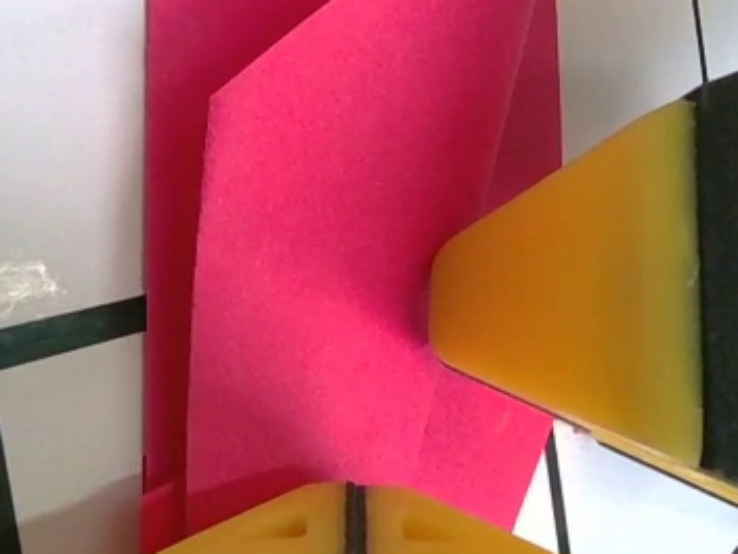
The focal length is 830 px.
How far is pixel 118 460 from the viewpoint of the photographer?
9.0cm

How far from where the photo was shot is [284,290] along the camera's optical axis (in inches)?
3.97

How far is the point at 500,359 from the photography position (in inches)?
3.84

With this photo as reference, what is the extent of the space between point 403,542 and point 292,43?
0.058 meters

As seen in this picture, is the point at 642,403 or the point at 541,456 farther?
the point at 541,456

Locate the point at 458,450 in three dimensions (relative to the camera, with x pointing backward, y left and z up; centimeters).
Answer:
(-13.0, -1.4, -2.6)

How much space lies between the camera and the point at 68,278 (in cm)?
8.6

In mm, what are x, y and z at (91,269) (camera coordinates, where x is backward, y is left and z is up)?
(-88, 30, 1)

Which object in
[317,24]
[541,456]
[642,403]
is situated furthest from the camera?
[541,456]

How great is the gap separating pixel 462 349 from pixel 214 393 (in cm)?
3.1

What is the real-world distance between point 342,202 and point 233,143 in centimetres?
1.7

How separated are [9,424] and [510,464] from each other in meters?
0.084

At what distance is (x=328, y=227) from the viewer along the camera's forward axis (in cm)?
10.4

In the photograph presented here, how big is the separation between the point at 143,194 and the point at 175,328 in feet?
0.052

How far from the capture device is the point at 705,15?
0.733 ft

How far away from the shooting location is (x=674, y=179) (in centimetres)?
8.3

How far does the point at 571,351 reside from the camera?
89 millimetres

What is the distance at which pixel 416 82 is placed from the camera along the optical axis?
0.109 meters

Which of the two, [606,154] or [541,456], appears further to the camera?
[541,456]

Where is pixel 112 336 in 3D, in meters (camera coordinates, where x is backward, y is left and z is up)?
(-0.090, 0.028, -0.006)

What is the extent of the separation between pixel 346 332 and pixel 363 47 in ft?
0.120

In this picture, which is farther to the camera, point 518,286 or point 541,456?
point 541,456

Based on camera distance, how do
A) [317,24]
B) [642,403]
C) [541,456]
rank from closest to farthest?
[642,403], [317,24], [541,456]
